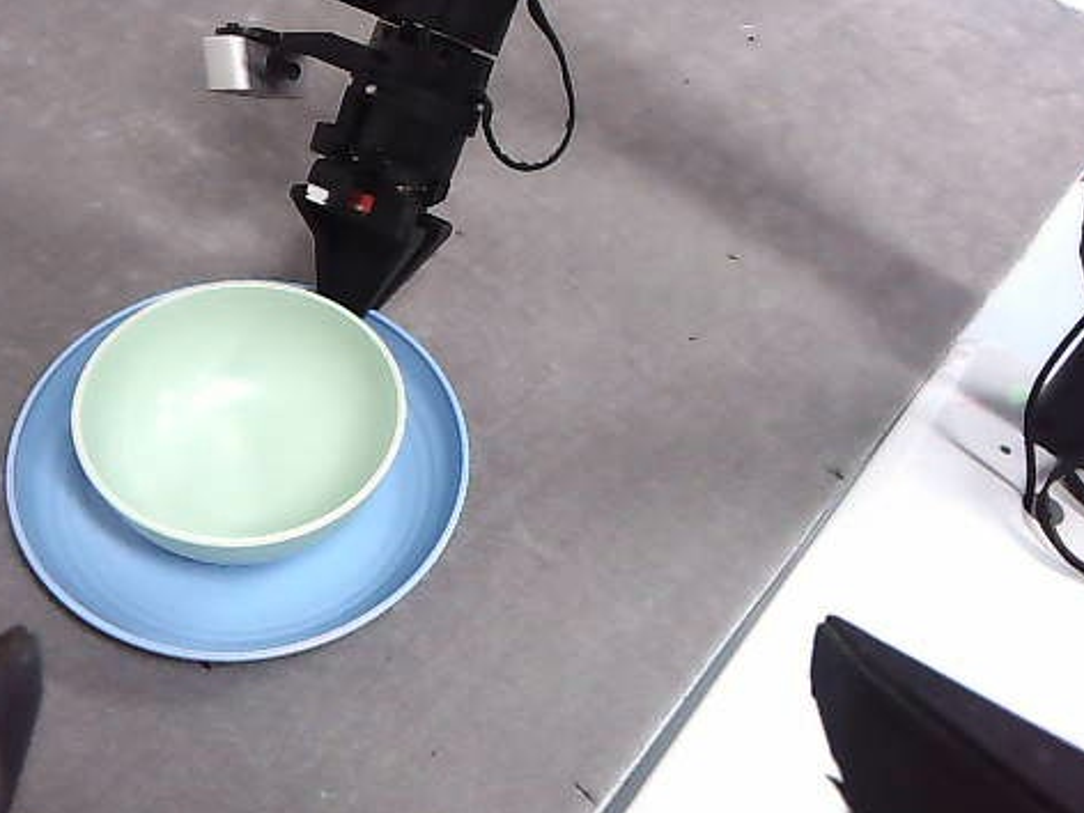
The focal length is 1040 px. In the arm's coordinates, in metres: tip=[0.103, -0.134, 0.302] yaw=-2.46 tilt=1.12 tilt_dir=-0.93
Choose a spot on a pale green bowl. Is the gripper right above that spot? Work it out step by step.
Pale green bowl: at (242, 421)
Where the gripper would land: below the image
Error right in the image ≈ -0.073 m
Error up in the image ≈ 0.274 m
Image right, in the arm's axes = (cos(yaw), sin(yaw)) = (cos(-2.46), sin(-2.46)) = (-0.777, -0.630)
Image up, in the arm's axes = (-sin(yaw), cos(yaw)) = (0.630, -0.777)
Move = error right × image right + error up × image up = -0.073 × (-0.777, -0.630) + 0.274 × (0.630, -0.777) = (0.229, -0.167) m
Goal = tip + move = (0.103, -0.134) + (0.229, -0.167) = (0.332, -0.301) m
Distance to move = √(0.229² + (-0.167)²) = 0.283 m
Lined up (within 0.02 m)? 0.283 ≥ 0.02, so no
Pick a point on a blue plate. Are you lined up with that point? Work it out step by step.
Blue plate: at (421, 504)
Where the gripper would land: below the image
Error right in the image ≈ 0.014 m
Error up in the image ≈ 0.230 m
Image right, in the arm's axes = (cos(yaw), sin(yaw)) = (cos(-2.46), sin(-2.46)) = (-0.777, -0.630)
Image up, in the arm's axes = (-sin(yaw), cos(yaw)) = (0.630, -0.777)
Move = error right × image right + error up × image up = 0.014 × (-0.777, -0.630) + 0.230 × (0.630, -0.777) = (0.134, -0.188) m
Goal = tip + move = (0.103, -0.134) + (0.134, -0.188) = (0.237, -0.322) m
Distance to move = √(0.134² + (-0.188)²) = 0.231 m
Lined up (within 0.02 m)? 0.231 ≥ 0.02, so no
